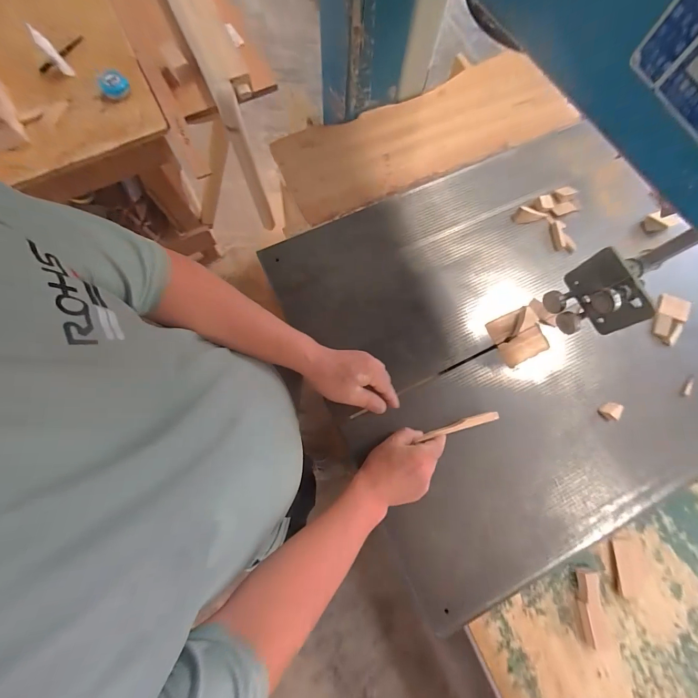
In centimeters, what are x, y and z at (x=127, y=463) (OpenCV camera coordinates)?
(-13.8, 7.1, 21.3)

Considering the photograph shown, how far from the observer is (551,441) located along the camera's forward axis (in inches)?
21.81

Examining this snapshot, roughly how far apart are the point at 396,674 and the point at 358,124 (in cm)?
164.2

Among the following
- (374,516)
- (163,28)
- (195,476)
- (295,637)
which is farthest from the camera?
(163,28)

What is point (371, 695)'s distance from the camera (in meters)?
1.17

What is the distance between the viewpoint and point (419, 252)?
61.8 cm

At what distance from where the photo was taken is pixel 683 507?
64.2 cm

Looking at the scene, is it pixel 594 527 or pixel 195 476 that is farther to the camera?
pixel 594 527

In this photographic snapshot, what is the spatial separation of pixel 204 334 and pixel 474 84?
2.410ft

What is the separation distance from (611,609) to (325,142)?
982 millimetres

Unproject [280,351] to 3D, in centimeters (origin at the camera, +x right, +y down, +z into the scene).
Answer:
(-8.8, 0.4, 44.2)

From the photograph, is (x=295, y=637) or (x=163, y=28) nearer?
(x=295, y=637)

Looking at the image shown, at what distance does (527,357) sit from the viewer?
585mm

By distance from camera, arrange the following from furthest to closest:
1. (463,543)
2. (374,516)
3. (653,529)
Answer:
1. (653,529)
2. (463,543)
3. (374,516)

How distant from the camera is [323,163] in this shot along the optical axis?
2.078ft

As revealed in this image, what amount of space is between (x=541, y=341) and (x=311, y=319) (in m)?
0.40

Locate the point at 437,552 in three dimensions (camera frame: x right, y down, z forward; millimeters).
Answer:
(131, 302, 510)

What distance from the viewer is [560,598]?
0.60 meters

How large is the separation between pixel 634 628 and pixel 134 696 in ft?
2.59

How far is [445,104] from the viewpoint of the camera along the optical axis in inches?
27.09

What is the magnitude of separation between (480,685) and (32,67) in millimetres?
2140

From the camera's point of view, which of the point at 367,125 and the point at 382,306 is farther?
the point at 367,125

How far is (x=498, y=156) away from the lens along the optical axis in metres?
0.67
